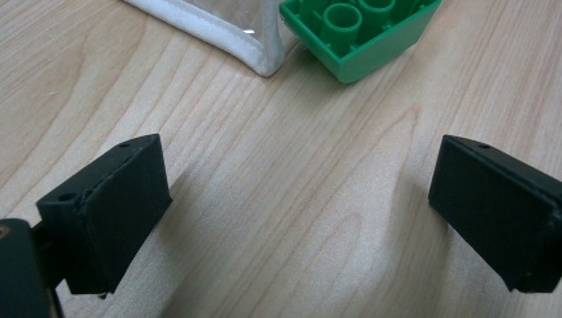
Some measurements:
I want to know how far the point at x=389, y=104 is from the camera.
11.1 centimeters
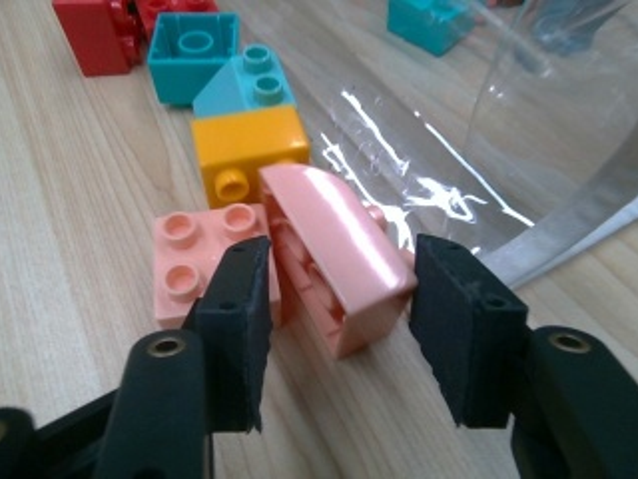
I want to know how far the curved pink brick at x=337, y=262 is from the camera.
8.8 centimeters
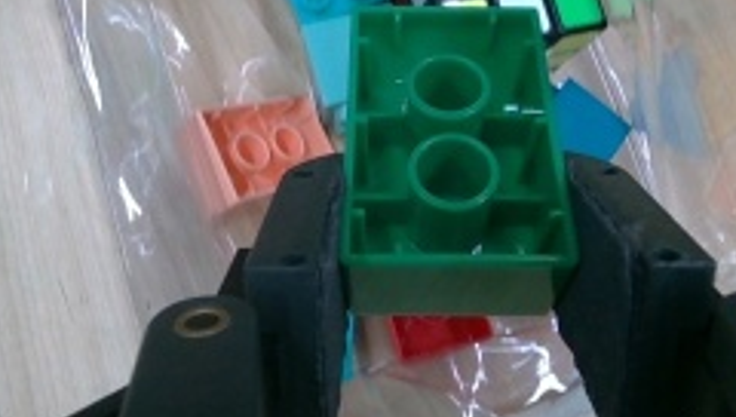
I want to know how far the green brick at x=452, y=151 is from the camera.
8.6 centimeters
